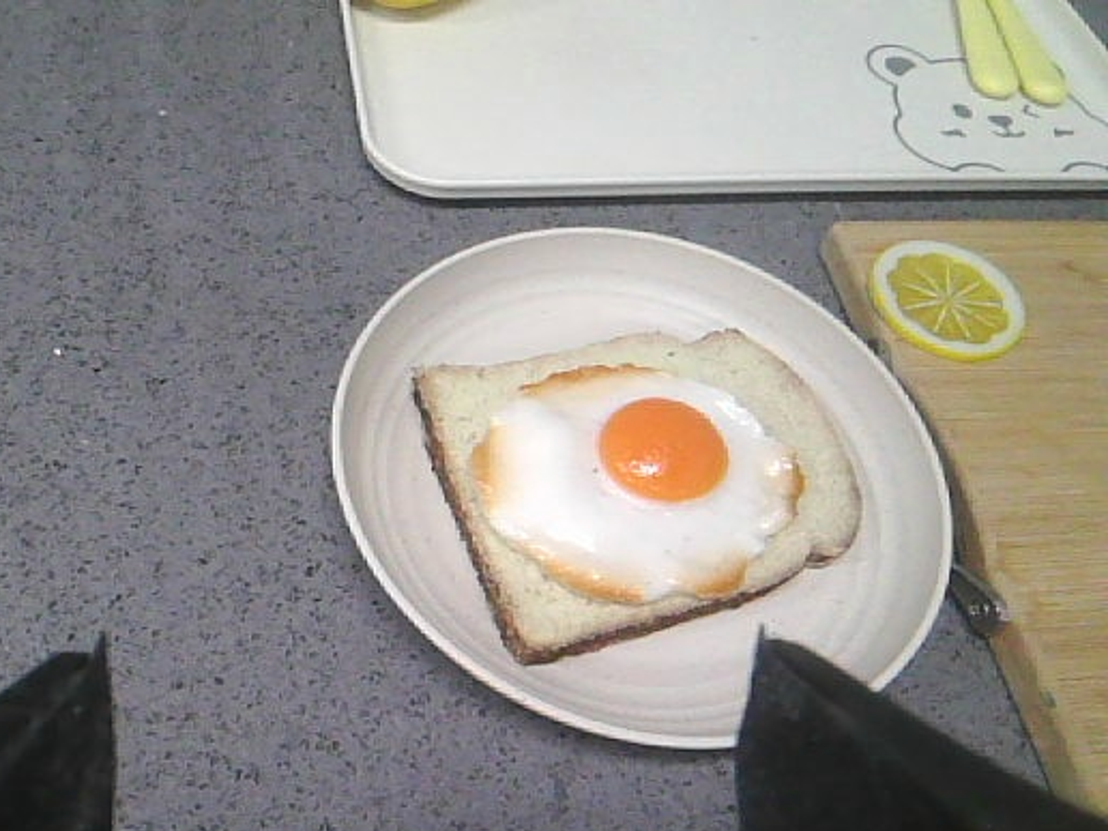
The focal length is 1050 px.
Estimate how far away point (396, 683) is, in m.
0.313
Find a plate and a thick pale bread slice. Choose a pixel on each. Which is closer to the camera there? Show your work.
Plate: at (522, 295), depth ≈ 39.3 cm
Thick pale bread slice: at (546, 621), depth ≈ 30.9 cm
Comparison: 30.9 < 39.3
Closer: thick pale bread slice
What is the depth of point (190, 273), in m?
0.396
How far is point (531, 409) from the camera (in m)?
0.344
